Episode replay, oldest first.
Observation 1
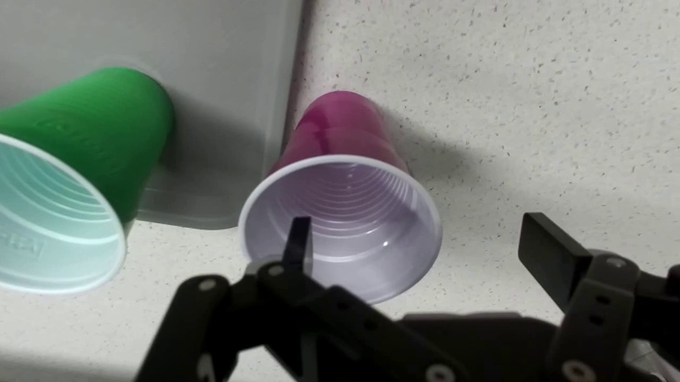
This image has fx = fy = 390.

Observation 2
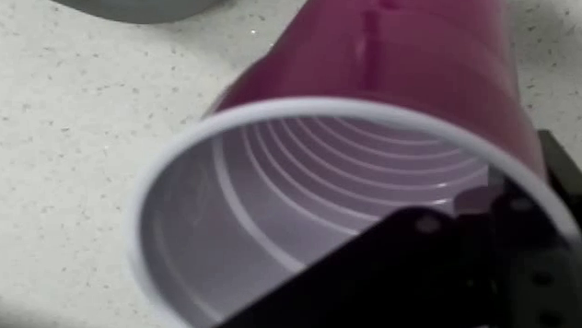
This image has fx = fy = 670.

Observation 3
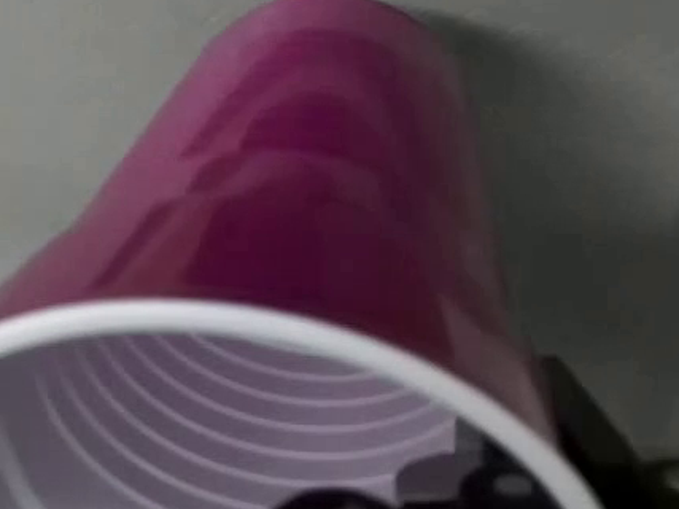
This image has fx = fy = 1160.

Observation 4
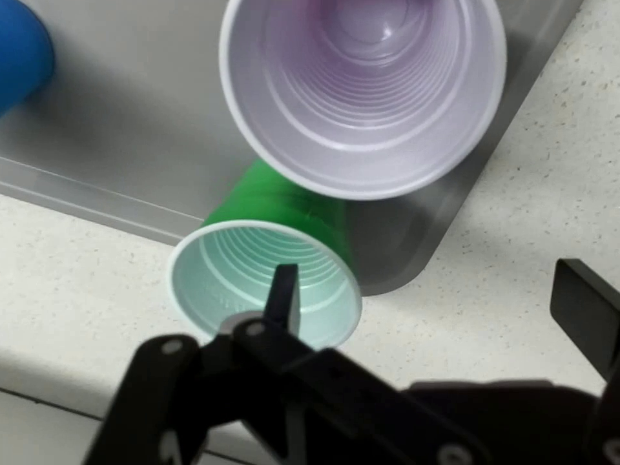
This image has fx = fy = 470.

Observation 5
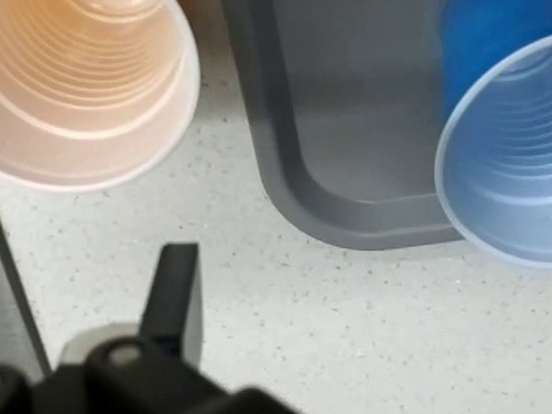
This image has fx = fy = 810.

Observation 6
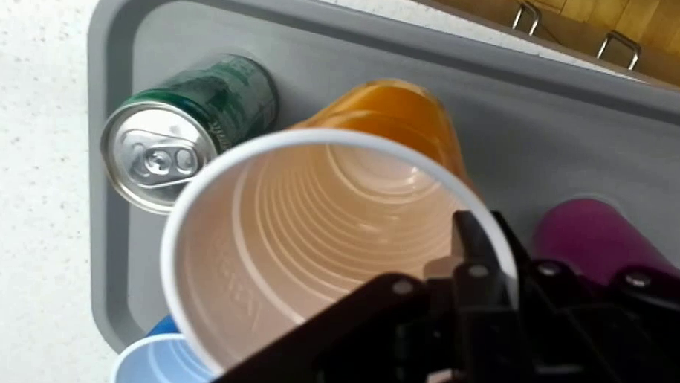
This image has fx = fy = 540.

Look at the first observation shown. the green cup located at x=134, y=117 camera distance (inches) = 8.2
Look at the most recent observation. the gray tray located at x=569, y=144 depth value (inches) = 12.6
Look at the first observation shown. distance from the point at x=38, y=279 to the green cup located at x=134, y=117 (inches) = 3.7
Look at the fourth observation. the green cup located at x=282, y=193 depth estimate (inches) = 8.9
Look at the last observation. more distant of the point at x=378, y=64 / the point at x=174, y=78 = point at x=378, y=64
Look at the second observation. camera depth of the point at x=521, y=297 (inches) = 3.5
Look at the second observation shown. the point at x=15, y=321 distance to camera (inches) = 19.0
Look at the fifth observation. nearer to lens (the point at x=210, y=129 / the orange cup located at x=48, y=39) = orange cup located at x=48, y=39
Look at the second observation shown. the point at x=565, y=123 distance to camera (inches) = 12.0
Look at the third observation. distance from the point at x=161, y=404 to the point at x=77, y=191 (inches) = 3.5
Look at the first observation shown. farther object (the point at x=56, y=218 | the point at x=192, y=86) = point at x=192, y=86
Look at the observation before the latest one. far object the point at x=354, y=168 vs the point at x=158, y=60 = point at x=354, y=168
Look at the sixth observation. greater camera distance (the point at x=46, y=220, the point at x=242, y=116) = point at x=46, y=220
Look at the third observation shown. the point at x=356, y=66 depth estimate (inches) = 7.6
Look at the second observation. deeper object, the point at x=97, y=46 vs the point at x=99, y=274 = point at x=99, y=274
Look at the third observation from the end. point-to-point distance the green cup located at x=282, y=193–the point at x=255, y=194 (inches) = 0.5
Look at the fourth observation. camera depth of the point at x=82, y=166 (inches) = 13.4
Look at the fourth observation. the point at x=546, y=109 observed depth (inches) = 10.6
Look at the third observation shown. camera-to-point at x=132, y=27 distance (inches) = 9.9
